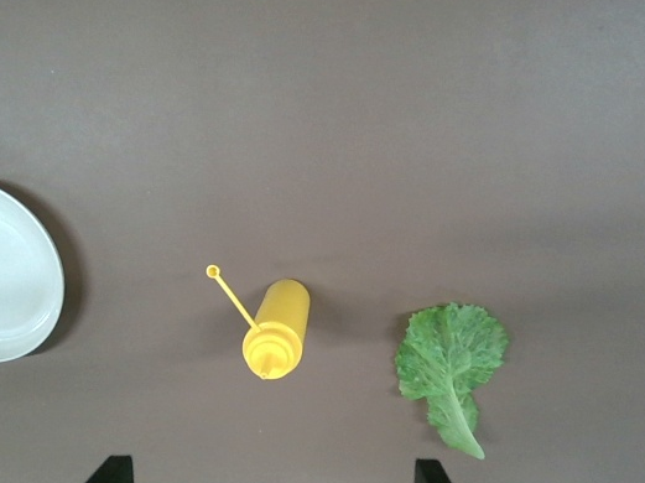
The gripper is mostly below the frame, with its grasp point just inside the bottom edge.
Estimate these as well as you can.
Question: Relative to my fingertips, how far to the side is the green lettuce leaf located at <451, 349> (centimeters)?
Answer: 15.9cm to the right

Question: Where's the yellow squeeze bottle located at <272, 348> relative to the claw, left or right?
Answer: left

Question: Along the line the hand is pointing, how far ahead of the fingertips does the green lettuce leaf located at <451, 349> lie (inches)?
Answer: 12.8in

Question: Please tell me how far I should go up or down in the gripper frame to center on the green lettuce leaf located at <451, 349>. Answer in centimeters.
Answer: 3.4cm down

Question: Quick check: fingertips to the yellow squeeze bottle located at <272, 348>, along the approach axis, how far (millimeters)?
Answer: 200mm

